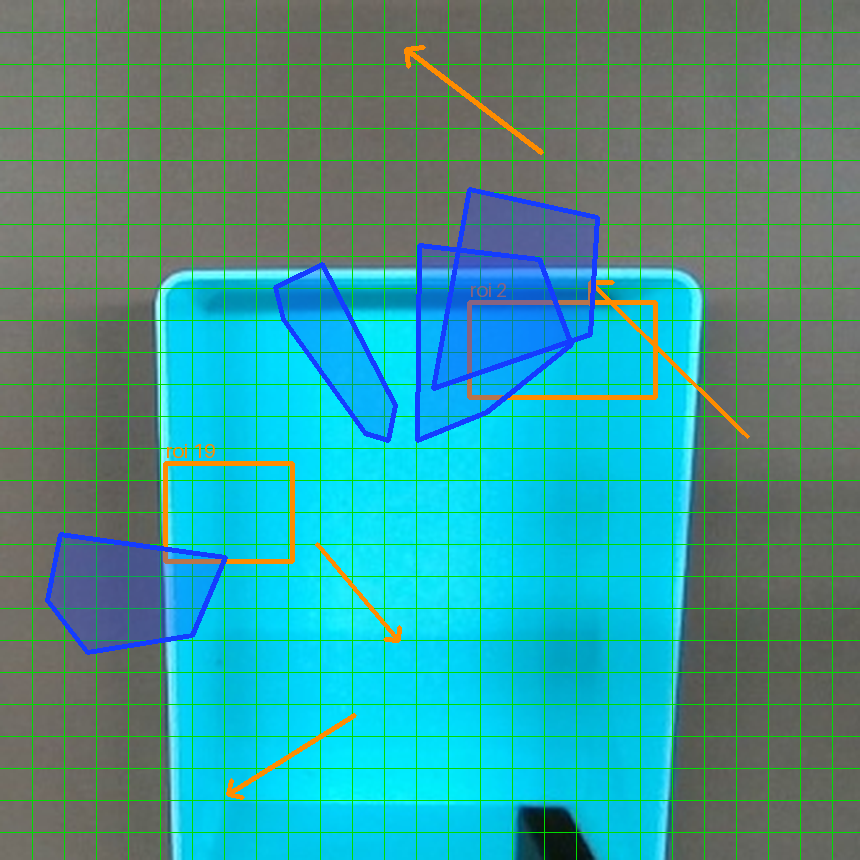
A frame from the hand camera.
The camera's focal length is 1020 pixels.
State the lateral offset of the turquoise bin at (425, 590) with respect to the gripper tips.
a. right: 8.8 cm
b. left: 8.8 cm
a.
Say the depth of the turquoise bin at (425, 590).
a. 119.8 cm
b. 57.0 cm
b.
